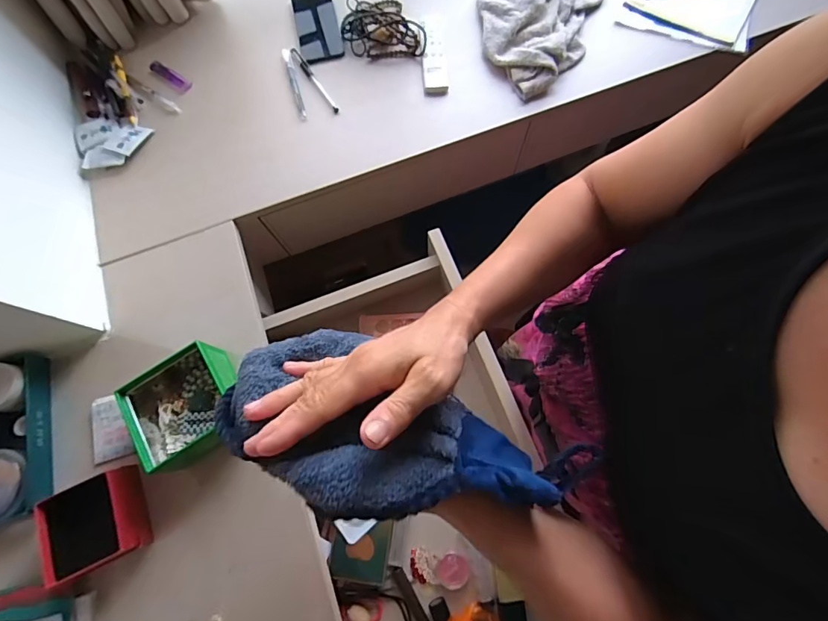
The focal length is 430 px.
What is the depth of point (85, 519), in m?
0.448
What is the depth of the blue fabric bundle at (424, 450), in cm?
30.5
